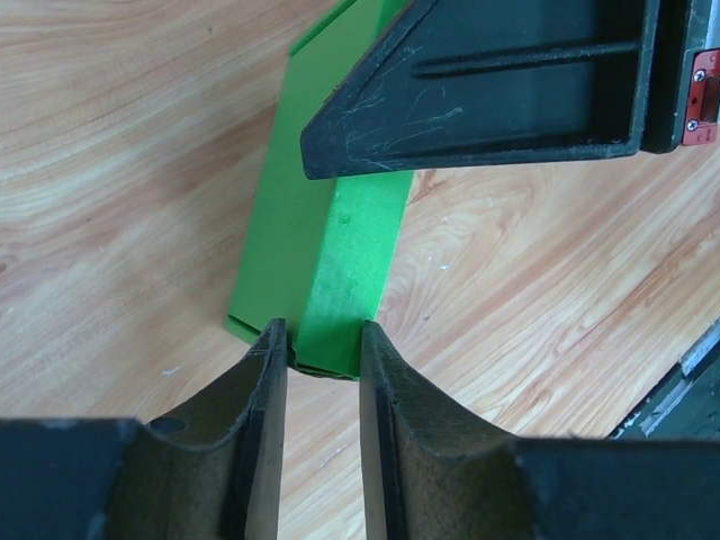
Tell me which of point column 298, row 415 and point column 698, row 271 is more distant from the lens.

Point column 698, row 271 lies farther out.

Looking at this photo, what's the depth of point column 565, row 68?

The depth is 11.9 cm.

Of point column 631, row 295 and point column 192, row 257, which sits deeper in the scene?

Point column 631, row 295.

